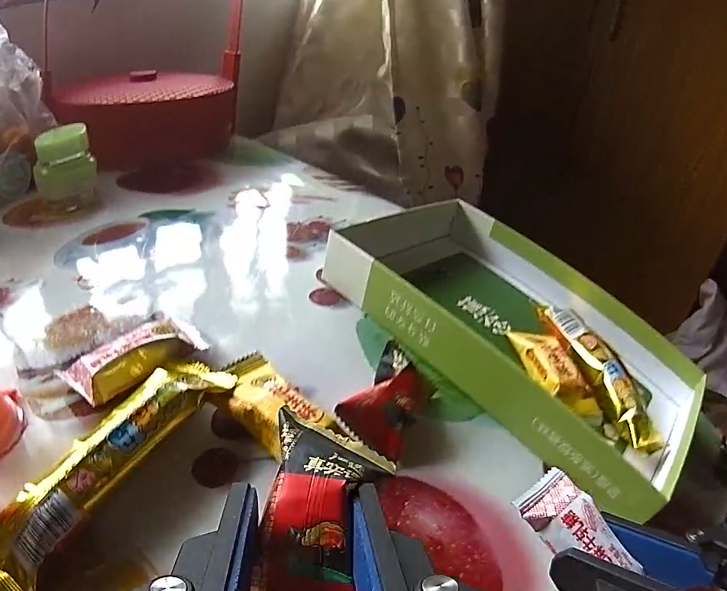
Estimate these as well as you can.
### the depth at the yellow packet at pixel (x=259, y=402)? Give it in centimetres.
19.1 cm

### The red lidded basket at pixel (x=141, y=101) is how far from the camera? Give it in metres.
0.395 m

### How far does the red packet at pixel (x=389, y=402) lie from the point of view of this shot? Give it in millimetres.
205 mm

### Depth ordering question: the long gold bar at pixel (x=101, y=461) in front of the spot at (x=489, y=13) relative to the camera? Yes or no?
yes

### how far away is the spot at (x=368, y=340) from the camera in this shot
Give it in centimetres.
27.0 cm

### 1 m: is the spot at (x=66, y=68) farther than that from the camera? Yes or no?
no

